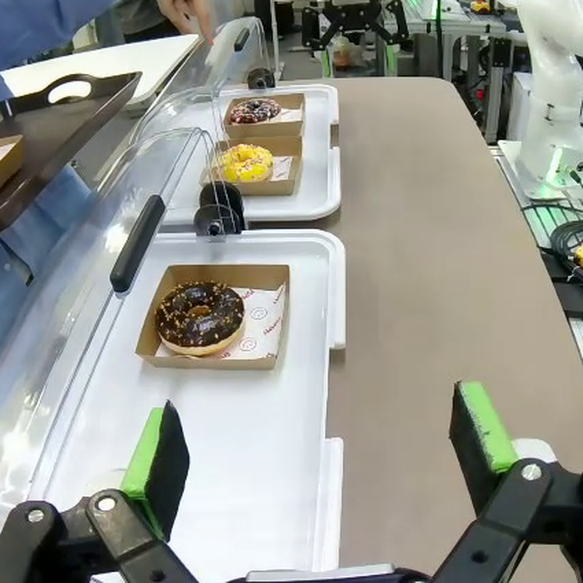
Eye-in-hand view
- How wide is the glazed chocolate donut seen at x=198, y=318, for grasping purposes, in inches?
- Around 4 in across.
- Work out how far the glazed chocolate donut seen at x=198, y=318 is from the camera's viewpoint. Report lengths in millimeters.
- 498 mm.
